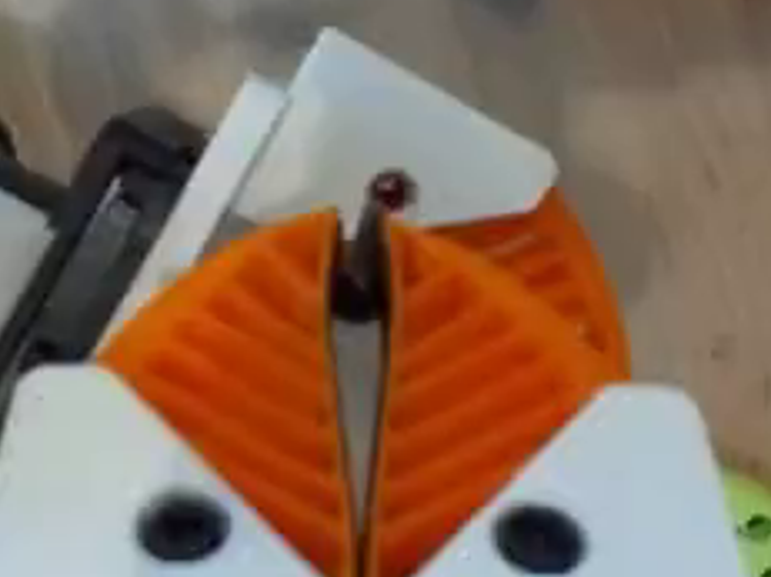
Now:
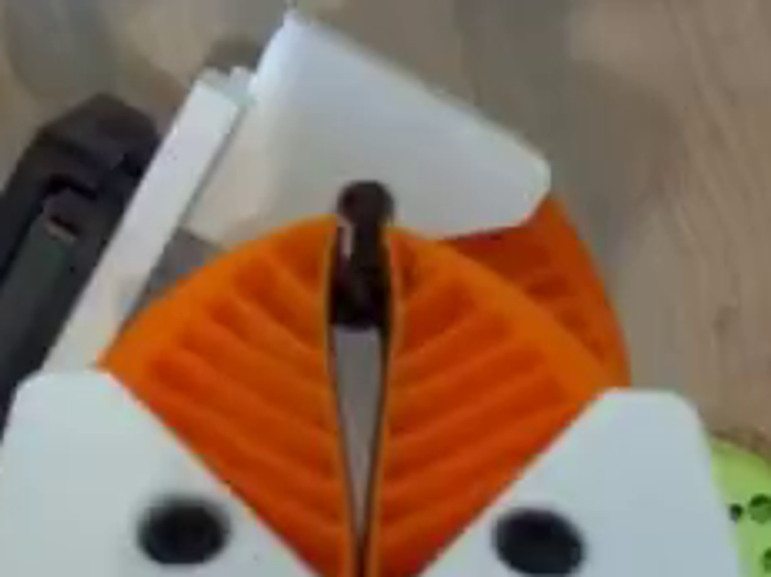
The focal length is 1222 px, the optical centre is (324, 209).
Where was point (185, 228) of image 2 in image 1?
[232, 213]
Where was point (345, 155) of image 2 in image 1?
[373, 145]
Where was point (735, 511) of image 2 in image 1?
[736, 524]
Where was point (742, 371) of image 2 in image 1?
[738, 399]
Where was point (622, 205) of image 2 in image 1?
[623, 239]
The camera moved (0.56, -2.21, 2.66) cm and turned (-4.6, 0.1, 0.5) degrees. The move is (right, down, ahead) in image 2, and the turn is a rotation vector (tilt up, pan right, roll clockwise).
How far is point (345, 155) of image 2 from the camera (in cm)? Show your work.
Match in image 1: (373, 145)
Lens distortion: small
Without the rotation = (373, 145) rotated by (4.6, -0.1, -0.5) degrees = (370, 46)
Shift in y = 46 - 155 = -109 px
Pixels from centre = 46 - 209 = -163 px
Depth = (focal length × move down - pixels from centre × move ahead) / shift = (1222 × (-2.21) - (-163) × 2.66) / (-109) = (-2700.62 - (-433.58)) / (-109) = -2267.04 / (-109) = 20.8 cm
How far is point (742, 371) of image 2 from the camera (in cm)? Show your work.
Match in image 1: (738, 399)
Lens distortion: small
Without the rotation = (738, 399) rotated by (4.6, -0.1, -0.5) degrees = (733, 296)
Shift in y = 296 - 371 = -75 px
Pixels from centre = 296 - 209 = 87 px
Depth = (focal length × move down - pixels from centre × move ahead) / shift = (1222 × (-2.21) - 87 × 2.66) / (-75) = (-2700.62 - 231.42) / (-75) = -2932.04 / (-75) = 39.1 cm
